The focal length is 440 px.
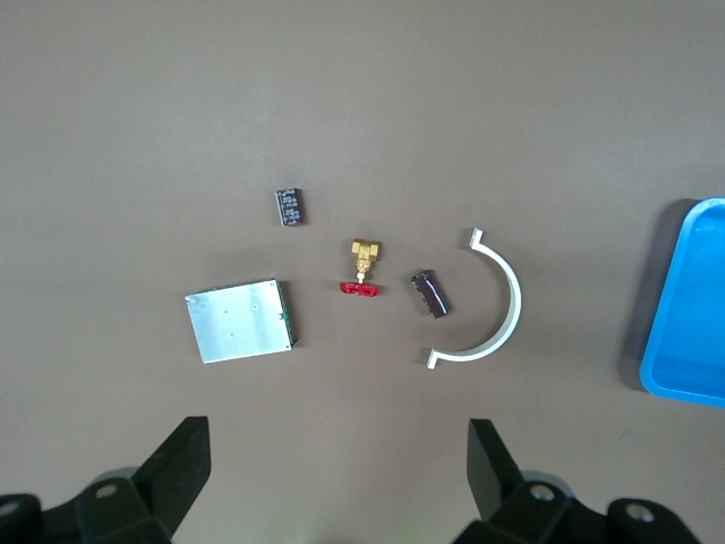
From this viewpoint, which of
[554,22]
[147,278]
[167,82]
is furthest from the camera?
[147,278]

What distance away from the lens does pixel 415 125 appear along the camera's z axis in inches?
22.25

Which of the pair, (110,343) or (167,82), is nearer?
(167,82)

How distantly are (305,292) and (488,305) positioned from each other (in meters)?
0.26

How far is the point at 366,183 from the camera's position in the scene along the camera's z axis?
58.3 centimetres

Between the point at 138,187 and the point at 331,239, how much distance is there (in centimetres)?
27.8

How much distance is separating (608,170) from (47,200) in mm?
768

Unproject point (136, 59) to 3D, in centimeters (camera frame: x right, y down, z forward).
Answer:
(-30.3, -28.7, 57.5)

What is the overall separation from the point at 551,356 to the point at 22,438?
0.82m

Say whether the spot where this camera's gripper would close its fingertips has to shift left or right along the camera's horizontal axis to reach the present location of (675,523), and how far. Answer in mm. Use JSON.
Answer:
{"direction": "right", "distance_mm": 77}

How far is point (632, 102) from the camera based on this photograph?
541 millimetres

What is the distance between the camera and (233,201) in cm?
60.1

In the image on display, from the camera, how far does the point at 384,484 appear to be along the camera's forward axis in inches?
26.12

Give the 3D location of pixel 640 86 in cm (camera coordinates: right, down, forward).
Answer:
(33.9, -23.5, 53.8)

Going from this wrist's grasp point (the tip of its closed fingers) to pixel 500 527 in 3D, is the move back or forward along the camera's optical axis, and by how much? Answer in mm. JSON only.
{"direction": "back", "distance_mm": 77}

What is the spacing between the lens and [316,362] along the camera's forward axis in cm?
63.5

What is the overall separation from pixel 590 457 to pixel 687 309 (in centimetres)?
24.6

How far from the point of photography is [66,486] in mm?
704

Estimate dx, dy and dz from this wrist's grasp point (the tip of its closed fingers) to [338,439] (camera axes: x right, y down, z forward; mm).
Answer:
(-32, 180, 491)

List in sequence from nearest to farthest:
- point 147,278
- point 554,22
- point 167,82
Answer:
1. point 554,22
2. point 167,82
3. point 147,278

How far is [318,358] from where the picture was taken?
2.081 feet

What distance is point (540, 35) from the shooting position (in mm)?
535

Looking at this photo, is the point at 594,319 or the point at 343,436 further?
the point at 343,436

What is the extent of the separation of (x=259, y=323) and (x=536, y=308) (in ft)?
1.23

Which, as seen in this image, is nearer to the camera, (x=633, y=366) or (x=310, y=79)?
(x=310, y=79)

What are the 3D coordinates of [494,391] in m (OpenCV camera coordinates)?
(0.183, 0.163, 0.624)

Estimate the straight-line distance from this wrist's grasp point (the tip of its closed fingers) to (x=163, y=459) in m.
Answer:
0.06
